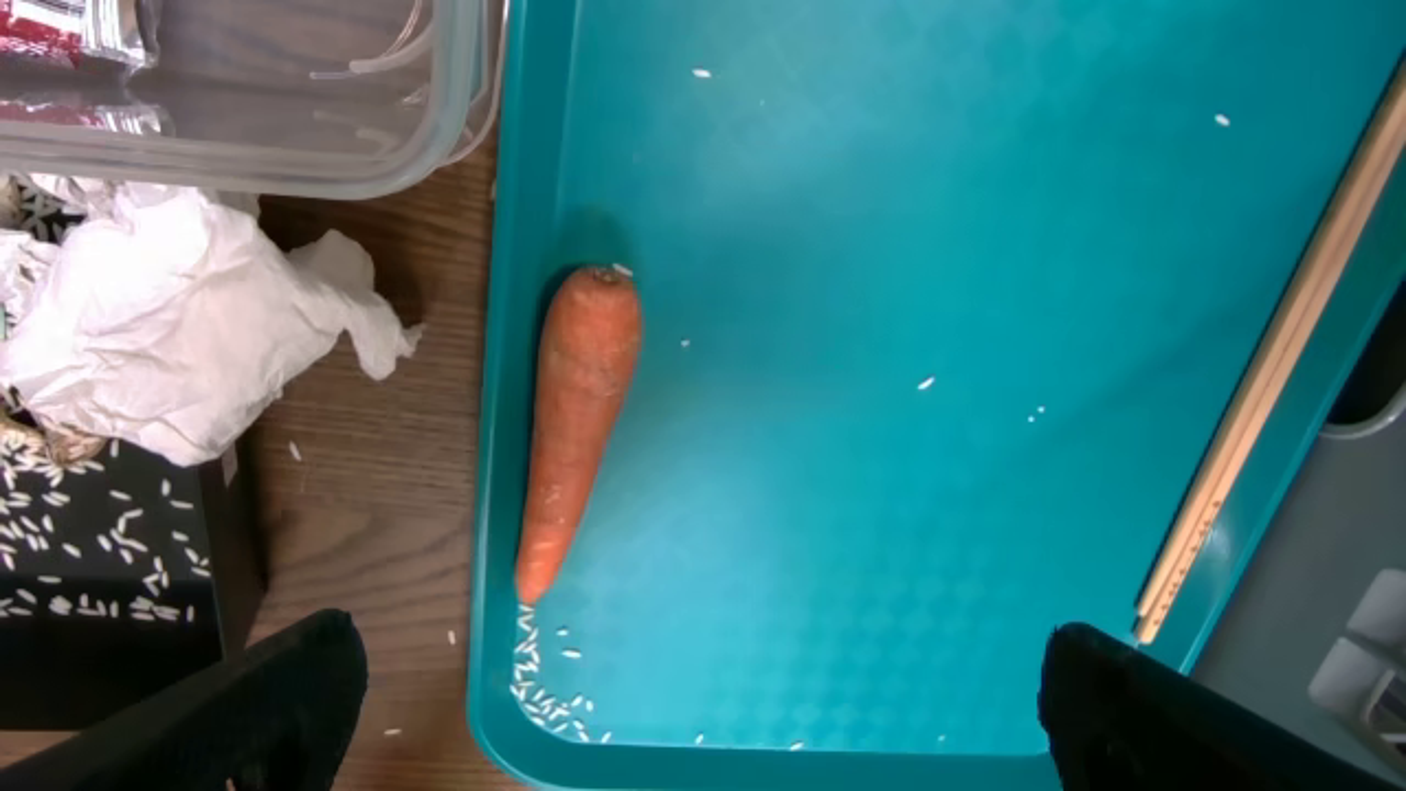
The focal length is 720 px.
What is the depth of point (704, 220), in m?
0.225
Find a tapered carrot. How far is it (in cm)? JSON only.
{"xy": [594, 330], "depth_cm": 20.7}
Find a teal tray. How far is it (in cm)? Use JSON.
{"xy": [954, 209], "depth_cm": 23.1}
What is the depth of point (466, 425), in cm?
24.9
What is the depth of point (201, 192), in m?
0.152
